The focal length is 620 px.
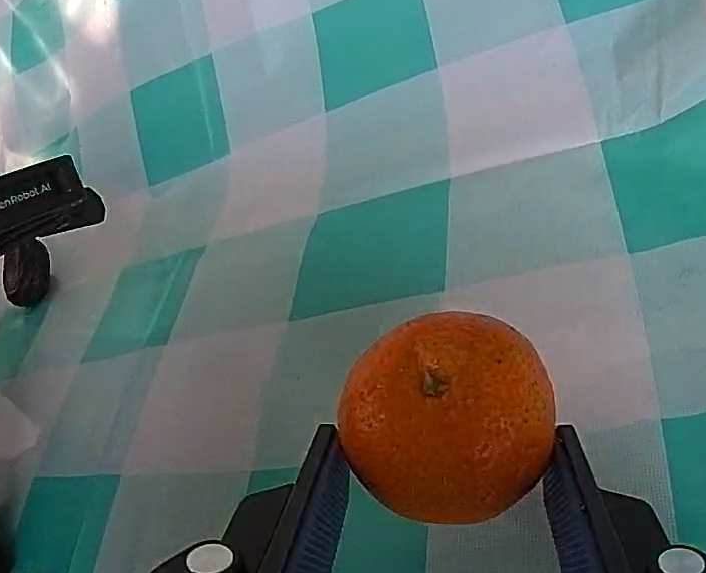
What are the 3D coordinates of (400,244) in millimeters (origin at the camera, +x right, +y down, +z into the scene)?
(17, -15, 215)

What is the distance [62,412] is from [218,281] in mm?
90

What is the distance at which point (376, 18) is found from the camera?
269 millimetres

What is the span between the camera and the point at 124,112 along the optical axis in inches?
13.02

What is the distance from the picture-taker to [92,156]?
349 mm

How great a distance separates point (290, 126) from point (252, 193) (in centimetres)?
3.7

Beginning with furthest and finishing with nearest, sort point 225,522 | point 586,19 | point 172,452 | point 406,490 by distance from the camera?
point 586,19
point 172,452
point 225,522
point 406,490

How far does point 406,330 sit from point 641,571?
6.1 cm

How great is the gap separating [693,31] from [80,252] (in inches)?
12.80

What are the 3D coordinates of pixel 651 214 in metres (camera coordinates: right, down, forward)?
(0.091, -0.022, 0.173)

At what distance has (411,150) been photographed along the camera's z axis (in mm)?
246

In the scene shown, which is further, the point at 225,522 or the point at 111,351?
the point at 111,351

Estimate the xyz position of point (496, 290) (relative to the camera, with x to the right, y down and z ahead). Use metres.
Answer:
(0.043, 0.001, 0.182)

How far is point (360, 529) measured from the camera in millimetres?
148

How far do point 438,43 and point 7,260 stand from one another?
26.8 centimetres

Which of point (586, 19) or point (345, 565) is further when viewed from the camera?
point (586, 19)

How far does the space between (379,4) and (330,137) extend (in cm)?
6.8

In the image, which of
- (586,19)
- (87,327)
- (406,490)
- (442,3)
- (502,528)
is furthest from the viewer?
(87,327)

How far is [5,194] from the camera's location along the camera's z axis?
0.210m

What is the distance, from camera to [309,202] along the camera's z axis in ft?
0.853

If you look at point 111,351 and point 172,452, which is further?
point 111,351

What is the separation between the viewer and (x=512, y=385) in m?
0.104

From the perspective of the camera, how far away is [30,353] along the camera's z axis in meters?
0.293
